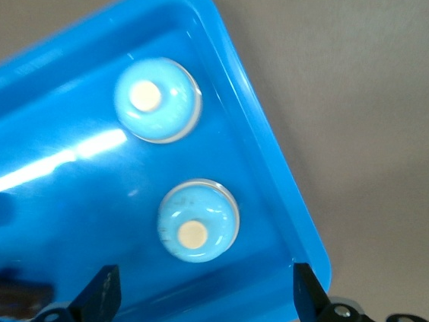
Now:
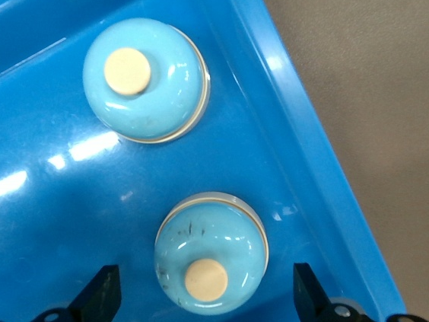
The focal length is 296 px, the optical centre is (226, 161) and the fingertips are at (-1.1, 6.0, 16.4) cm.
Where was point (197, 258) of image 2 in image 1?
[187, 220]
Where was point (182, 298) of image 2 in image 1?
[176, 248]
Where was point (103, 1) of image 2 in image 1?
[128, 43]
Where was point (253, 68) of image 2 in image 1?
[230, 92]
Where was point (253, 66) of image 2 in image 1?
[230, 91]
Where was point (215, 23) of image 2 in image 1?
[205, 59]
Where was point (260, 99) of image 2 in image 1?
[235, 113]
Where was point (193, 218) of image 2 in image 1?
[186, 194]
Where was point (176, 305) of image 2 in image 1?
[171, 255]
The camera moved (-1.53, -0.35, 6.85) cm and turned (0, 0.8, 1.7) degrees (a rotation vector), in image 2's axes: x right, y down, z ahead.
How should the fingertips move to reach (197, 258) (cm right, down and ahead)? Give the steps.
Match in image 1: (187, 220)
Lens distortion: small
With the camera's turn undone = (187, 220) rotated by (0, -0.8, -1.7) degrees = (185, 221)
Parallax in y = 221 - 258 = -37 px
Pixels from centre = 221 - 161 = 60 px
Depth = (focal length * move down - pixels from centre * move ahead) / parallax = (296 * (-0.35) - 60 * 6.85) / (-37) = (-103.6 - 411) / (-37) = -514.6 / (-37) = 13.9 cm
Right of the camera = (x - centre x) * depth / focal length = (197 - 226) * 13.9 / 296 = -1.4 cm
Down from the camera = (y - centre y) * depth / focal length = (258 - 161) * 13.9 / 296 = 4.6 cm
Offset = (right, down, depth) - fingertips = (-1.4, 4.6, 13.9) - (-1.1, 6.0, 16.4) = (-0.3, -1.4, -2.5) cm
Between the fingers? maybe
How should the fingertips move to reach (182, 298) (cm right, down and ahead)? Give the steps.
Match in image 1: (176, 248)
Lens distortion: small
With the camera's turn undone = (176, 248) rotated by (0, -0.8, -1.7) degrees = (174, 250)
Parallax in y = 250 - 298 = -48 px
Pixels from centre = 250 - 161 = 89 px
Depth = (focal length * move down - pixels from centre * move ahead) / parallax = (296 * (-0.35) - 89 * 6.85) / (-48) = (-103.6 - 609.65) / (-48) = -713.25 / (-48) = 14.9 cm
Right of the camera = (x - centre x) * depth / focal length = (182 - 226) * 14.9 / 296 = -2.2 cm
Down from the camera = (y - centre y) * depth / focal length = (298 - 161) * 14.9 / 296 = 6.9 cm
Offset = (right, down, depth) - fingertips = (-2.2, 6.9, 14.9) - (-1.1, 6.0, 16.4) = (-1.1, 0.9, -1.5) cm
Between the fingers? yes
